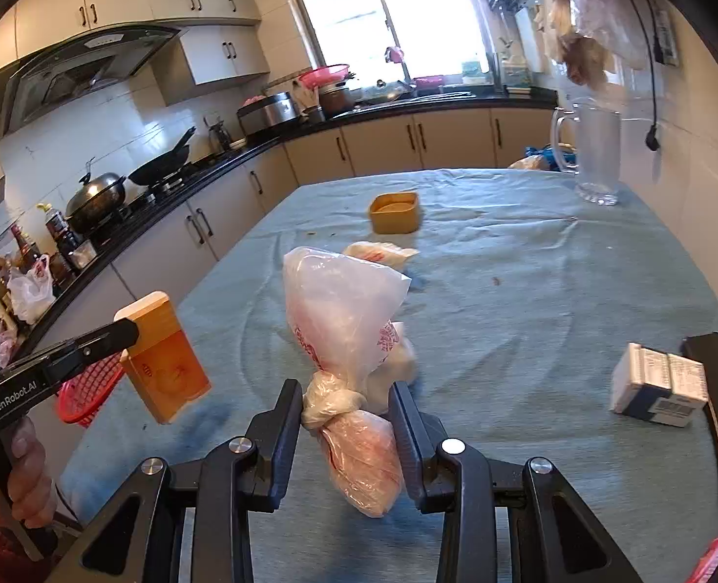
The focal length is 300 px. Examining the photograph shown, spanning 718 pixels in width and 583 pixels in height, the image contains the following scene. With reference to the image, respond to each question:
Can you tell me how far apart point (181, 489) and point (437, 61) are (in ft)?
6.86

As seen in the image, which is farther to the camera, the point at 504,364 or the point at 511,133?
the point at 511,133

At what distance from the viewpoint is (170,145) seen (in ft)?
4.35

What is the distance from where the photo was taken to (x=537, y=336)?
201mm

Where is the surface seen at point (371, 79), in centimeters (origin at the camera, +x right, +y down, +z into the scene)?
(10.2, -139.1, 159.7)

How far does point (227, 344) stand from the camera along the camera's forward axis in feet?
0.90

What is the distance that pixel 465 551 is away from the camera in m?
0.04

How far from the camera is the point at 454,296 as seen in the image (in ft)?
0.85

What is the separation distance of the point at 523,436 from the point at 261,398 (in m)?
0.19

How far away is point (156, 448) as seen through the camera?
18.6cm

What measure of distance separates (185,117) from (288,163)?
2.536 feet

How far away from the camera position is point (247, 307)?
31.8cm

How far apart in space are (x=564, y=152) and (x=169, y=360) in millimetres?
996

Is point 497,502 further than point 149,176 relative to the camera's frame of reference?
No

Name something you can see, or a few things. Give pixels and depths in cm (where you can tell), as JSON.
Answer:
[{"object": "basket", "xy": [87, 393]}, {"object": "carton", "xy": [162, 359], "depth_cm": 17.0}, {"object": "bag", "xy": [343, 315], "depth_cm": 10.9}]

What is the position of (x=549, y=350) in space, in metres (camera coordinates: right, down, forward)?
(0.143, 0.042, 0.188)

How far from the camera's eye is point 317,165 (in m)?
1.53

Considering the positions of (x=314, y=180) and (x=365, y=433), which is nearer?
(x=365, y=433)
